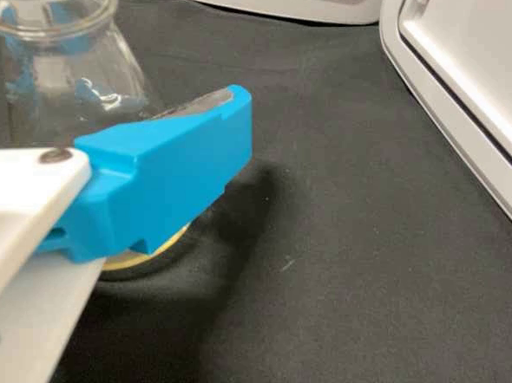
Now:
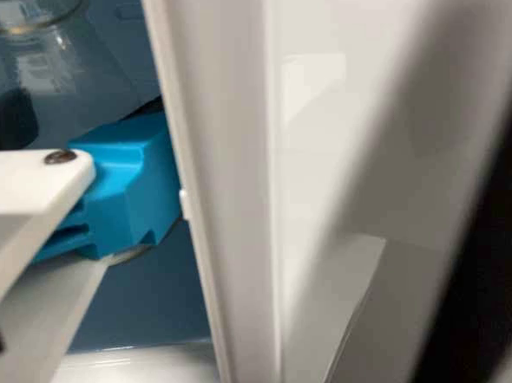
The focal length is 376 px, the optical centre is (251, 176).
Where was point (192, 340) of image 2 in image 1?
out of view
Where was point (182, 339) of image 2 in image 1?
out of view
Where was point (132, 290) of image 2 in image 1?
out of view
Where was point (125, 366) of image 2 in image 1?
out of view
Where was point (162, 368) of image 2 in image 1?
out of view
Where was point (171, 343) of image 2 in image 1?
out of view
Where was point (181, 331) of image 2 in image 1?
out of view
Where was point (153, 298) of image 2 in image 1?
out of view
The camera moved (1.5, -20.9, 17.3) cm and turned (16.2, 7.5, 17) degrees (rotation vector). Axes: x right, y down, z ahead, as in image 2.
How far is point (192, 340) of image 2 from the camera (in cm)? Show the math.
Same point in image 1: out of view, so can't triangulate
Depth by eye ≈ 22.7 cm
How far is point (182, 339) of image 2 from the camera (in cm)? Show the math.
Same point in image 1: out of view, so can't triangulate
Depth by eye ≈ 22.8 cm
